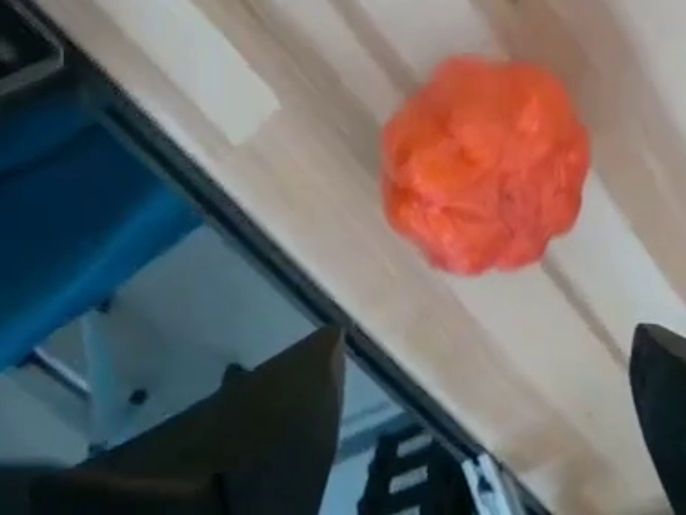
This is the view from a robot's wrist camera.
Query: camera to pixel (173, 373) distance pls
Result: 59.8 in
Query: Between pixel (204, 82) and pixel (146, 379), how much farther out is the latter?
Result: 51.1 in
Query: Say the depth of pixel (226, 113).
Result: 10.5 in
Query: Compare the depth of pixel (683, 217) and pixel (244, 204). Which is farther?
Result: pixel (244, 204)
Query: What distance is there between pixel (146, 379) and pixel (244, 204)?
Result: 54.3 in
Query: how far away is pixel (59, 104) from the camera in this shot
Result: 10.4 in
